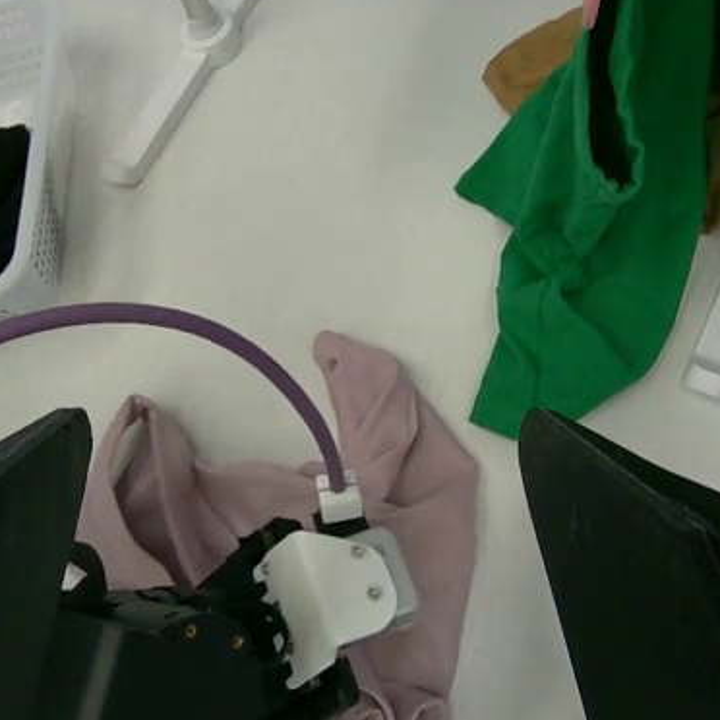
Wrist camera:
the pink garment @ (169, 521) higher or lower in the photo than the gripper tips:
lower
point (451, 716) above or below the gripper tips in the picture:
below
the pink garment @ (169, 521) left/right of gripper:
left
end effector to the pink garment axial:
15 cm
